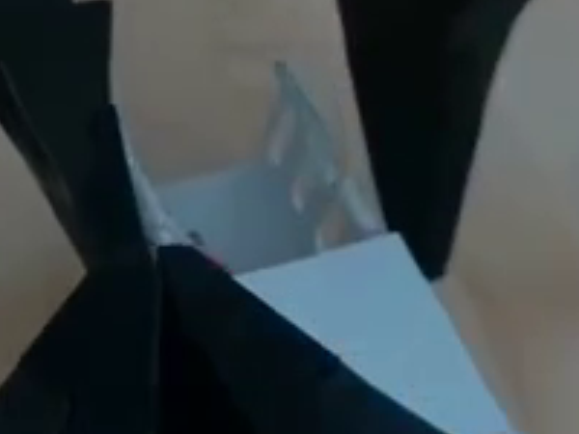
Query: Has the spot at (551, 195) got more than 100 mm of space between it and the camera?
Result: Yes
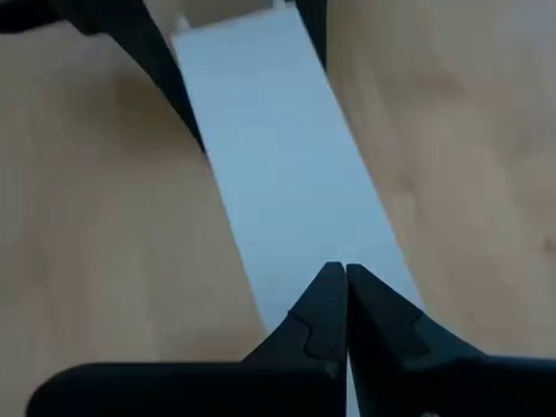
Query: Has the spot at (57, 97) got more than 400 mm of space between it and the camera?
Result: No
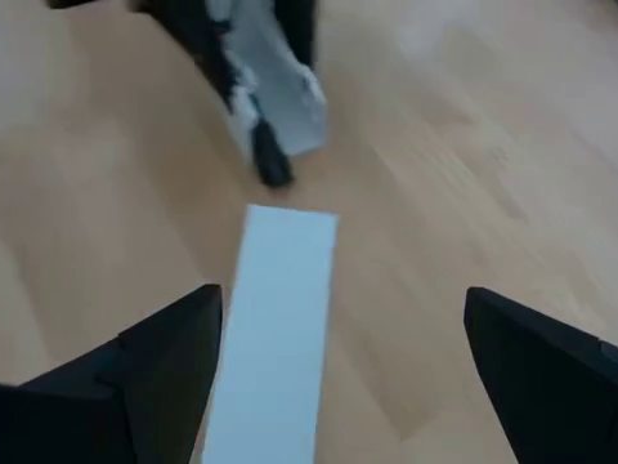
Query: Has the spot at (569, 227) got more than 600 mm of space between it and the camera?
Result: No
